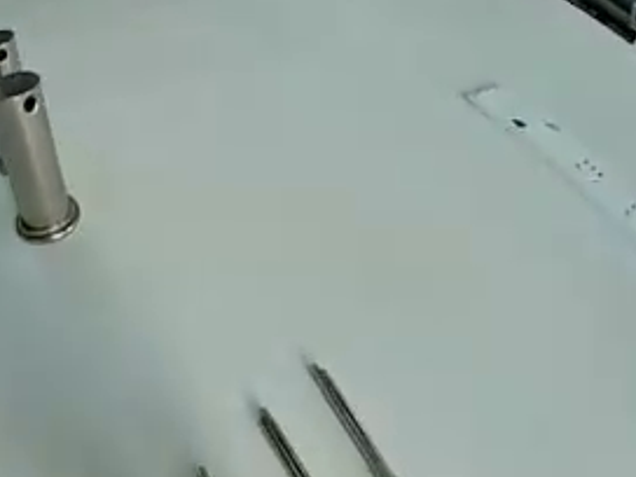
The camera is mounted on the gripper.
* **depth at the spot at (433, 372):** 16.4 centimeters
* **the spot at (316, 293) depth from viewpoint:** 17.7 centimeters
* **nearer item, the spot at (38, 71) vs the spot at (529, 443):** the spot at (529, 443)
